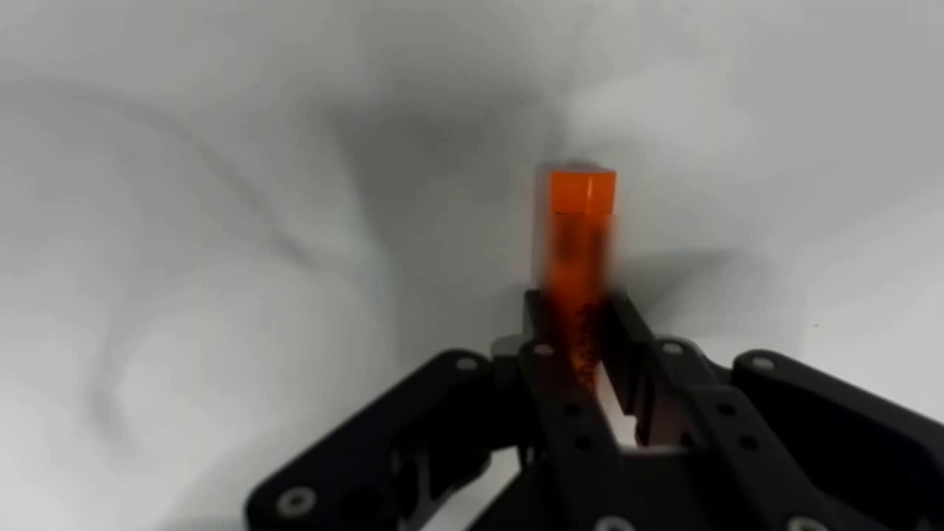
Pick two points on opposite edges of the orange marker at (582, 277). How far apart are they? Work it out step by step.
Actual span ≈ 1.7 cm
Edge pixels: (545, 275), (606, 279)
Span in the image = sqrt((606 - 545)^2 + (279 - 275)^2) = 61 px
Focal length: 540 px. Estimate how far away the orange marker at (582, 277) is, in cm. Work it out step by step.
Depth = focal length * actual span / span in the image = 540 * 1.7 / 61 = 15.0 cm
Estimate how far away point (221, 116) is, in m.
0.157
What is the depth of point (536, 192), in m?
0.163
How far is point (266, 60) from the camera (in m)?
0.153
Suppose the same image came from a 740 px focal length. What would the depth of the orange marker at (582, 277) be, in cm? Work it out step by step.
Depth = focal length * actual span / span in the image = 740 * 1.7 / 61 = 20.6 cm
